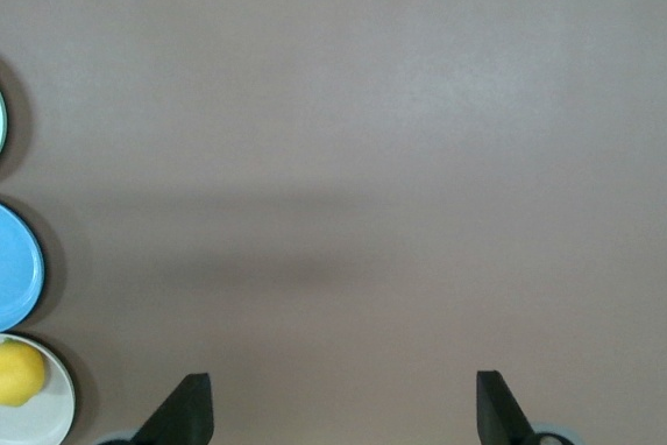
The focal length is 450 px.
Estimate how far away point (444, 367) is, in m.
0.64
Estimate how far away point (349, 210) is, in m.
0.61
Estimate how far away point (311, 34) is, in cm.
56.8
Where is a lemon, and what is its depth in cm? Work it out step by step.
Location: (20, 373)
Edges: (23, 343), (23, 403)
Size in pixels = 403 - 343 = 60 px
Real size: about 8.0 cm
Distance from the camera = focal length * real size / size in pixels = 450 * 8.0 / 60 = 60.0 cm
